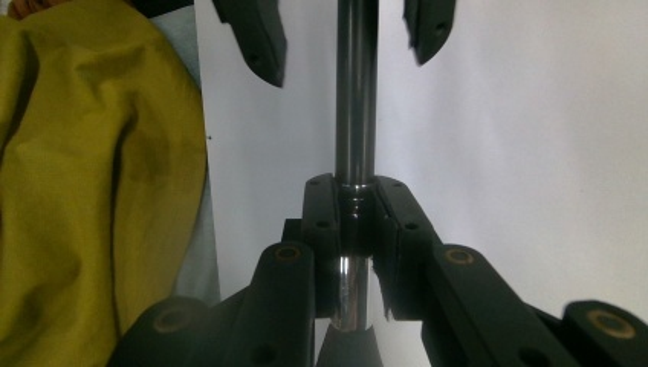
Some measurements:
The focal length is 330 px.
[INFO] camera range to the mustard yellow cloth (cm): 22
